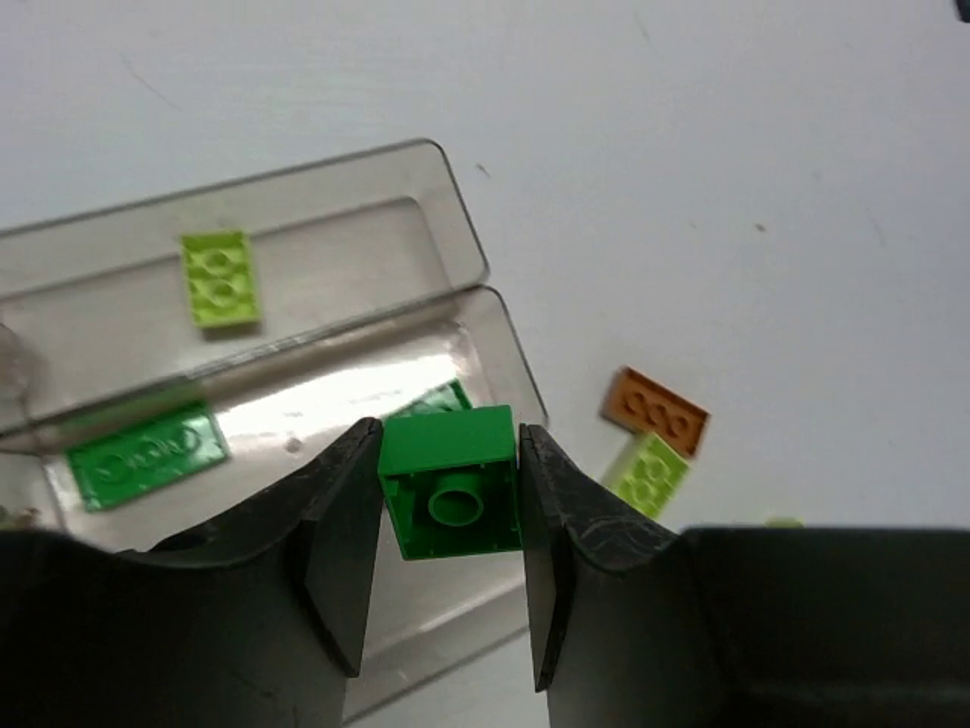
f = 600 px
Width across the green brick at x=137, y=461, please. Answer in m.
0.032 m
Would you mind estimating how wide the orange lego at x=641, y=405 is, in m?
0.030 m
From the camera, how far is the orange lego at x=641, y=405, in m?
0.361 m
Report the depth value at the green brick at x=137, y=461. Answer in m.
0.277 m
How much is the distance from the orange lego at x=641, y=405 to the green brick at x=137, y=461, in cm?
27.4 cm
